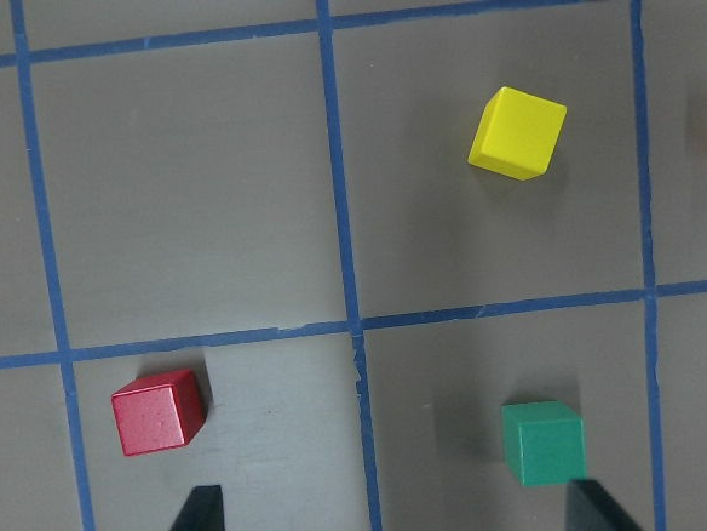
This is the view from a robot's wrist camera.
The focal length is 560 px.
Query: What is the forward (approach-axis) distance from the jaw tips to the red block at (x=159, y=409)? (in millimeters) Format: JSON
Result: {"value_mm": 243}
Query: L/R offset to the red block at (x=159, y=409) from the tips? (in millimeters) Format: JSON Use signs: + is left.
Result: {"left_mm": 151}
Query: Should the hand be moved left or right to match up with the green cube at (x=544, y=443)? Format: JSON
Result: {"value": "right"}
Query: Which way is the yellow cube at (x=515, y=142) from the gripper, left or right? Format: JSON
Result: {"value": "right"}
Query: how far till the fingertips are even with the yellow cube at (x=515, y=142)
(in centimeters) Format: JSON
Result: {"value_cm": 25.5}
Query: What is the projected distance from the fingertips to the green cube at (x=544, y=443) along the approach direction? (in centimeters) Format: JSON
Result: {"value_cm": 24.7}
